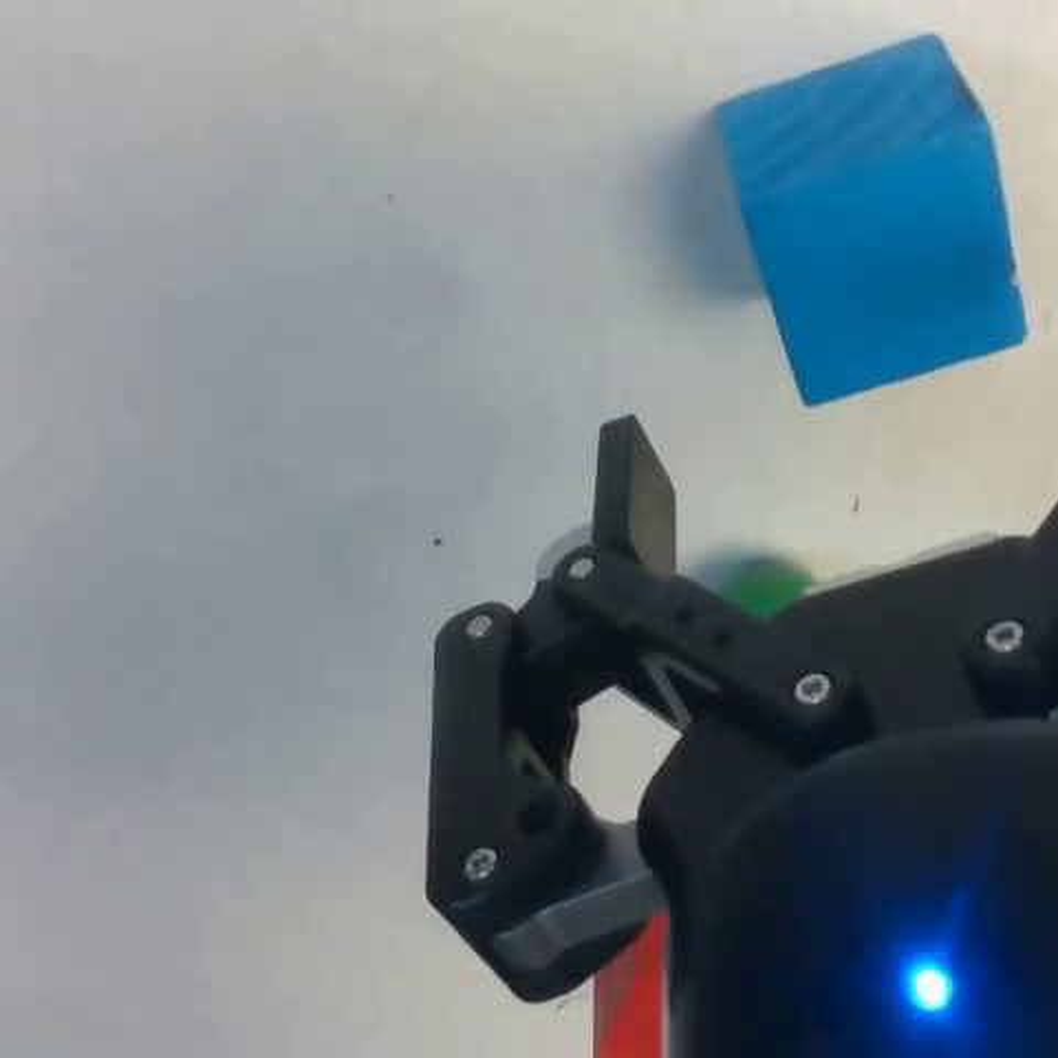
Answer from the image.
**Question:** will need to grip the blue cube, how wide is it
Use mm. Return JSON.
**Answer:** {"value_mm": 49}

